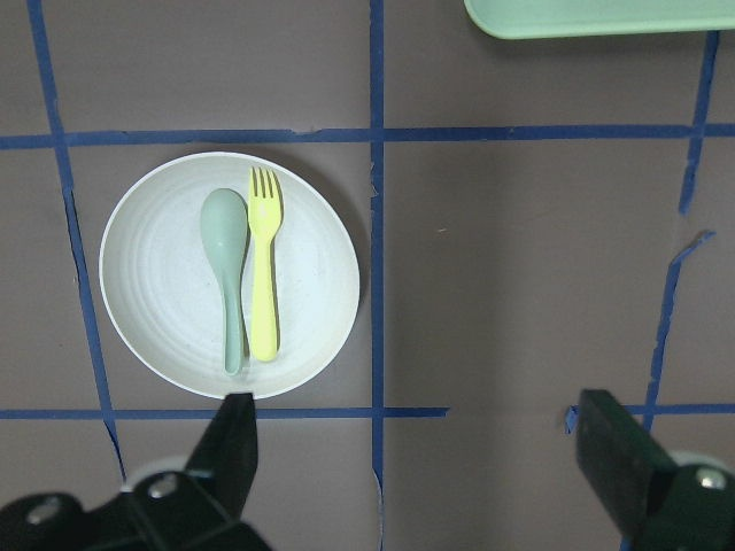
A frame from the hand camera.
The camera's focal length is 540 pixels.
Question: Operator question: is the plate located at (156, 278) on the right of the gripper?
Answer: no

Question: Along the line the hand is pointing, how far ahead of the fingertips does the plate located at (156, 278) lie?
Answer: approximately 27.0 centimetres

